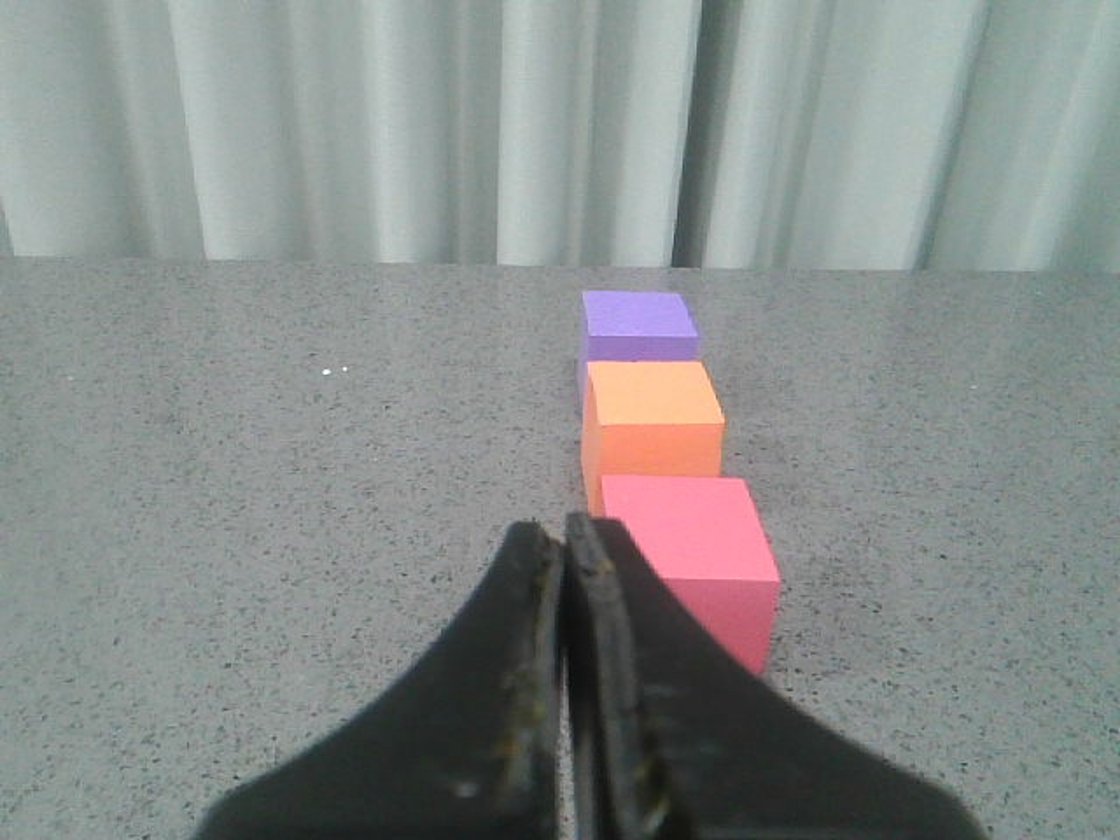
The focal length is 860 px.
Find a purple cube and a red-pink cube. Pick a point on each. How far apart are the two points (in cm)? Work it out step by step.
Purple cube: pixel (627, 324), depth ≈ 48.6 cm
Red-pink cube: pixel (697, 532), depth ≈ 32.7 cm
Offset in the image plane ≈ 9.1 cm
Depth offset = 48.6 − 32.7 = 15.9 cm
Distance = √(offset in the image plane² + depth offset²) = √(9.1² + 15.9²) = 18.3 cm
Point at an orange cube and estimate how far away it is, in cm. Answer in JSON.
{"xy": [655, 420], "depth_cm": 39.2}
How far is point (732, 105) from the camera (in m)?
0.673
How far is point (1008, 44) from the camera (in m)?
0.683
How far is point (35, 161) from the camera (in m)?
0.649
